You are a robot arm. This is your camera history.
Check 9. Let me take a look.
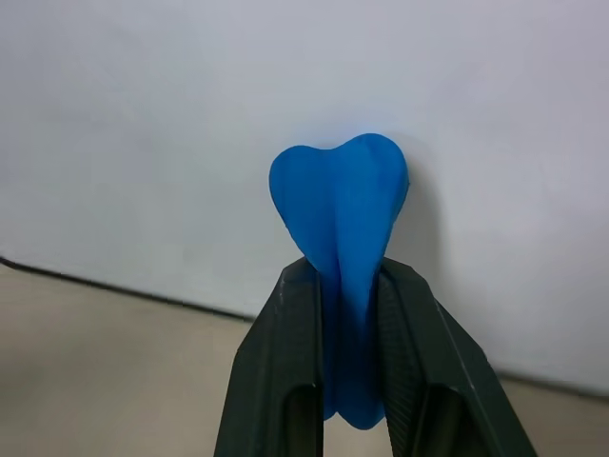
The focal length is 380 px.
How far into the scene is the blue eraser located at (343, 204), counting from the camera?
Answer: Approximately 9.0 cm.
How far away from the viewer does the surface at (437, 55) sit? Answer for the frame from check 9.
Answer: That's 9.4 cm.
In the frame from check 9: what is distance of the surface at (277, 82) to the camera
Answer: Depth: 10.6 cm.
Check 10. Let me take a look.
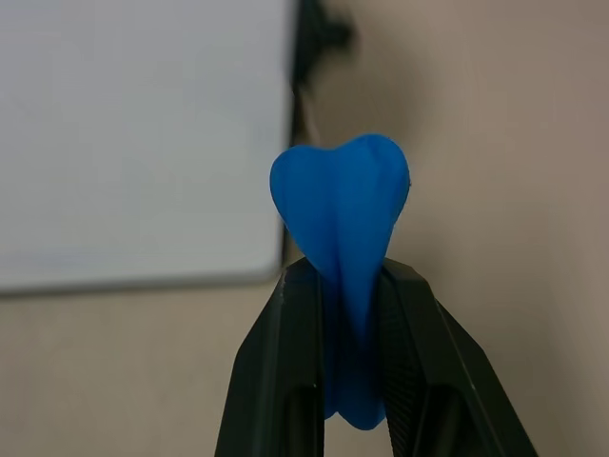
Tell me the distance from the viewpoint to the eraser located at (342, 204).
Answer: Its depth is about 8.4 cm.
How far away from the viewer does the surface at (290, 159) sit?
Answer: 8.7 cm from the camera.
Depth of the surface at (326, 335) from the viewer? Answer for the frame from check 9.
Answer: Roughly 8.3 cm.
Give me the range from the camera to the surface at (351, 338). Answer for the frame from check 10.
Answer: 8.0 cm, roughly.
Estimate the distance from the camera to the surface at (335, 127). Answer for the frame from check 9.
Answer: It's about 11.0 cm away.
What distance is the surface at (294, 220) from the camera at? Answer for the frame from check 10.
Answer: Approximately 8.3 cm.
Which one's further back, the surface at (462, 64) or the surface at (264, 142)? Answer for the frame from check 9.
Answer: The surface at (264, 142) is deeper.
